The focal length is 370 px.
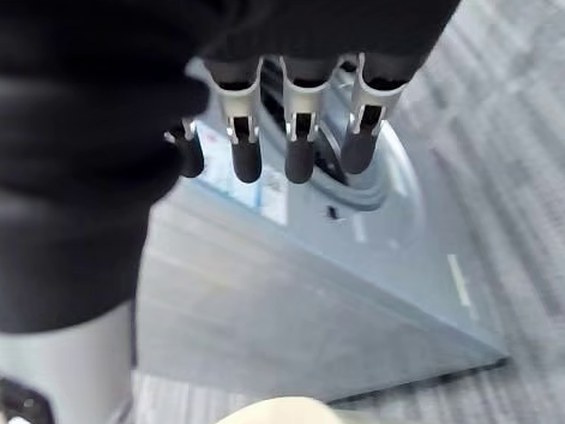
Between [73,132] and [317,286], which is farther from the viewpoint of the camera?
[317,286]

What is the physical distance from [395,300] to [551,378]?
302 mm

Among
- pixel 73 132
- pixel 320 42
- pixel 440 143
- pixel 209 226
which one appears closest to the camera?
pixel 73 132

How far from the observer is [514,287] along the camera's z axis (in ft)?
2.17

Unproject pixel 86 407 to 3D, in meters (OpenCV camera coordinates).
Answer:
(-0.042, 0.042, 0.078)

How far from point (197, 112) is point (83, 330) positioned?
46 mm

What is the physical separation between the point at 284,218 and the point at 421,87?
37.36 inches

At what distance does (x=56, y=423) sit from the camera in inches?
3.05

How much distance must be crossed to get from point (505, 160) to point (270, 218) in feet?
2.17

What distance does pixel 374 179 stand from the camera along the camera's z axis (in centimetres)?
63.7

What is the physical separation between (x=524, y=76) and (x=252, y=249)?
2.753 ft

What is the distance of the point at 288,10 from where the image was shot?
0.234 ft

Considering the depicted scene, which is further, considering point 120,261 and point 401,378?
point 401,378

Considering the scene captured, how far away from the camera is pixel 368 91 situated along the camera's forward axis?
0.14 meters

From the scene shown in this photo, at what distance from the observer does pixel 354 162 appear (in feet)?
0.56

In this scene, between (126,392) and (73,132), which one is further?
(126,392)

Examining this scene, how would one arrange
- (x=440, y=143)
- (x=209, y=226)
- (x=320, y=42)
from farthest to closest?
1. (x=440, y=143)
2. (x=209, y=226)
3. (x=320, y=42)

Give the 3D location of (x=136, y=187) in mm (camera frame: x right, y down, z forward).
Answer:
(-24, -4, 65)

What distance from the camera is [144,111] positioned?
0.06 metres

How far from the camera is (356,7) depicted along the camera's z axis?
0.07 meters

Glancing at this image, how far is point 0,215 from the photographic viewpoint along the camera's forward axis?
55 mm

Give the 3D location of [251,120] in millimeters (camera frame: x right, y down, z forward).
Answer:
(-14, -40, 174)
